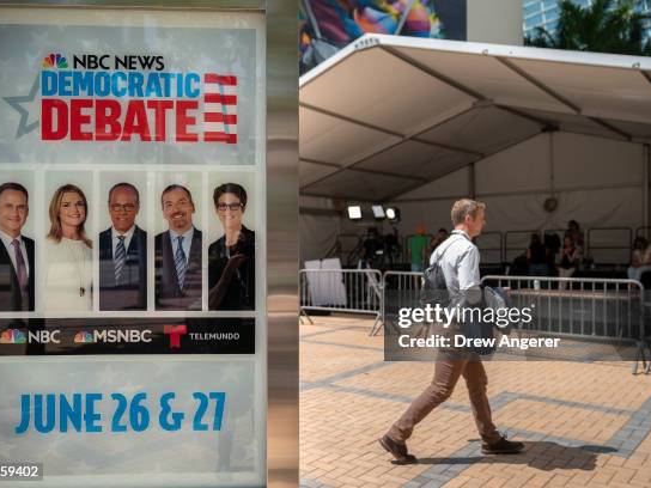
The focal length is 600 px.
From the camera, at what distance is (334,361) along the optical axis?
7.63 m

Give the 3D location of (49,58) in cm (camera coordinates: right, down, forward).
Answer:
(-110, -74, 237)

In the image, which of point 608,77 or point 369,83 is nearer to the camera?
point 608,77

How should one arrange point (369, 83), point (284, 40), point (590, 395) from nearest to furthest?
1. point (284, 40)
2. point (590, 395)
3. point (369, 83)

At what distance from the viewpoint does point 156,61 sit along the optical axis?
2.40m

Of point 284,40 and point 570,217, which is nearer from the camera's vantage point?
point 284,40

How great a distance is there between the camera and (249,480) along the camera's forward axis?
98.2 inches

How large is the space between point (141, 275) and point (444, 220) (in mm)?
18688

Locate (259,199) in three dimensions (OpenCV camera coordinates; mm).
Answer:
(-273, -184, 2450)

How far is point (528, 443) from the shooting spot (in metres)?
4.54

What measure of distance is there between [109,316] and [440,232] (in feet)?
42.5

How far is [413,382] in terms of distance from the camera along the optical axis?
6504 mm

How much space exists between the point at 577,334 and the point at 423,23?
31687 mm

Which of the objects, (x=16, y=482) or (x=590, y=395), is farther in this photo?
(x=590, y=395)

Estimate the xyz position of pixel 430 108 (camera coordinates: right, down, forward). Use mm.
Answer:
(2391, -3104, 13694)

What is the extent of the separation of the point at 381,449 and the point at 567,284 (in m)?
5.50

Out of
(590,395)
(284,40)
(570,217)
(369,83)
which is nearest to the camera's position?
(284,40)

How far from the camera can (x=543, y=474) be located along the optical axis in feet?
12.9

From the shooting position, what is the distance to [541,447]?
4.43 m

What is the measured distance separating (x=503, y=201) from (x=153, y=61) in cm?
1848

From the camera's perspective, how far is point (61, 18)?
236cm

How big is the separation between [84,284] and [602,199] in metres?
18.3

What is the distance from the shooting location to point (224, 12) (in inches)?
93.9
